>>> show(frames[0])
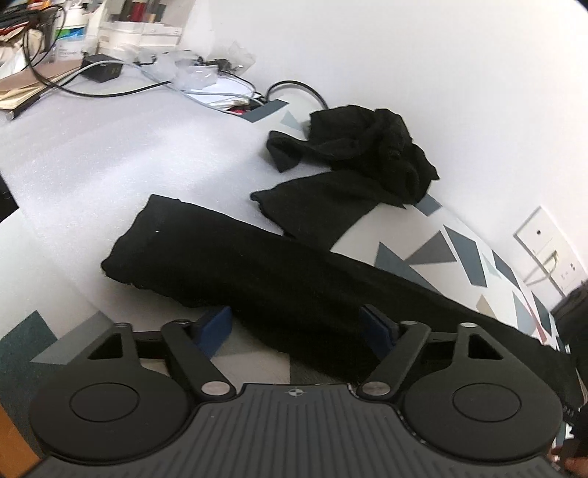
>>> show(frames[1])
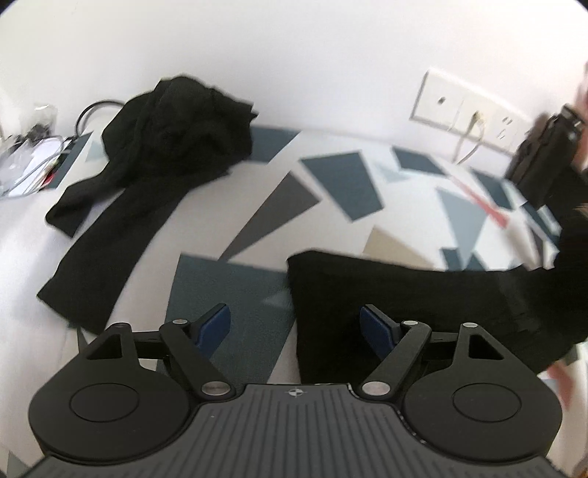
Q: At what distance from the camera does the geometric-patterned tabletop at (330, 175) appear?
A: Around 0.350 m.
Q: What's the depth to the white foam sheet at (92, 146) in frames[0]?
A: Around 0.202 m.
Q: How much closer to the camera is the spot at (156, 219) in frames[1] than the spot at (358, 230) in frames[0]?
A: 0.045 m.
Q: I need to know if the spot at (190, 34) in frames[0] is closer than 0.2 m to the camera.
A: No.
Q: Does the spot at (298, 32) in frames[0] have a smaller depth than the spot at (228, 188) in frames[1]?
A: No.
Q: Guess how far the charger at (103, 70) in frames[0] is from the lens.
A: Around 0.279 m.
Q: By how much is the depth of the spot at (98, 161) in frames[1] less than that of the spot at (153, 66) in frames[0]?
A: 0.049 m.
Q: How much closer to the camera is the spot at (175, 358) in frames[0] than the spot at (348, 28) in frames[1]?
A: 0.236 m.
